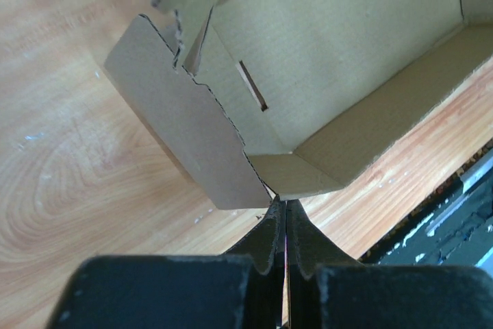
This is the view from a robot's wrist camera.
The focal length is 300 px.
the box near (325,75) lateral offset from the gripper axis - 24 millimetres to the right
remaining TCP advance to the box - 80 millimetres
